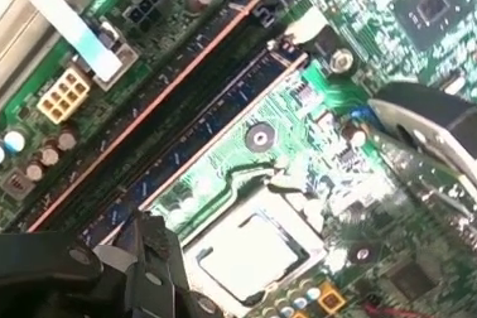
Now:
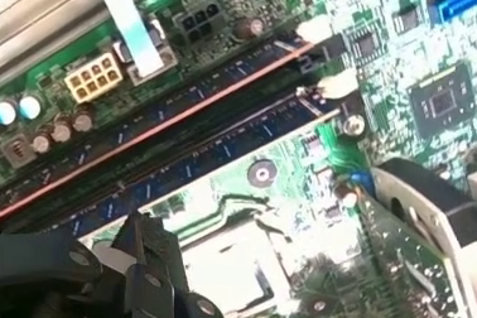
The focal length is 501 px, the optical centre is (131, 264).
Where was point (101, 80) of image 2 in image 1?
[71, 95]
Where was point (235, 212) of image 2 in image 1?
[244, 183]
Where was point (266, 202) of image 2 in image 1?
[273, 165]
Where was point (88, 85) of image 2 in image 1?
[61, 104]
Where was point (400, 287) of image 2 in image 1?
[440, 214]
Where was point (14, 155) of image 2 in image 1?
[15, 189]
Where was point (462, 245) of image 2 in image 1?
[475, 157]
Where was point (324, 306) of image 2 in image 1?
[368, 252]
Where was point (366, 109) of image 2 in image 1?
[349, 40]
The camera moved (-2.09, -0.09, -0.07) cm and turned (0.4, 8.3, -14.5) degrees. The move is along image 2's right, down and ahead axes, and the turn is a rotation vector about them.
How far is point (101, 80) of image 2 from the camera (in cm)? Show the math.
Match in image 1: (71, 95)
Lens distortion: small
Without the rotation = (71, 95) rotated by (-0.4, -8.3, 14.5) degrees = (42, 76)
Parallax in x = 42 − 101 = -59 px
Pixels from centre = 42 − 131 = -89 px
Depth = (focal length × move right − pixels from centre × move ahead) / parallax = (501 × (-2.09) − (-89) × (-0.07)) / (-59) = (-1047.09 − 6.23) / (-59) = -1053.32 / (-59) = 17.9 cm
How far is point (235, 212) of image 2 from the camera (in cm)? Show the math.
Match in image 1: (244, 183)
Lens distortion: small
Without the rotation = (244, 183) rotated by (-0.4, -8.3, 14.5) degrees = (186, 210)
Parallax in x = 186 − 235 = -49 px
Pixels from centre = 186 − 131 = 55 px
Depth = (focal length × move right − pixels from centre × move ahead) / parallax = (501 × (-2.09) − 55 × (-0.07)) / (-49) = (-1047.09 − (-3.85)) / (-49) = -1043.24 / (-49) = 21.3 cm
